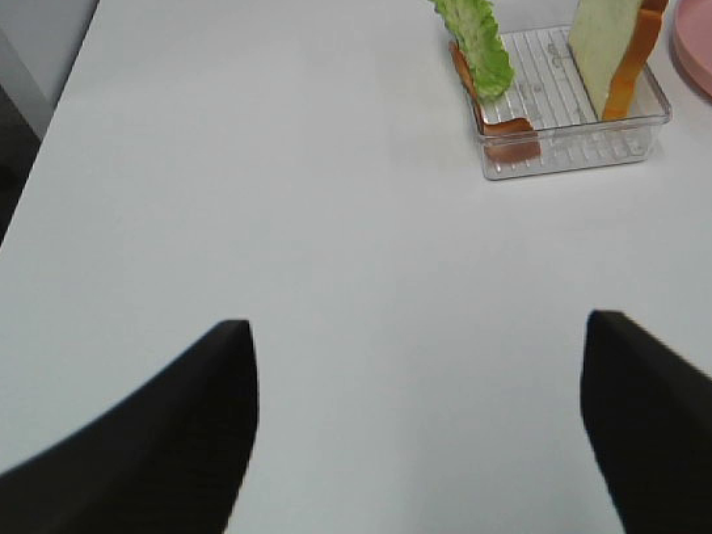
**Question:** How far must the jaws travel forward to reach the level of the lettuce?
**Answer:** 42.0 cm

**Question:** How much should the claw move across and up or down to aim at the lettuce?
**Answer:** 5.1 cm right, then 0.9 cm up

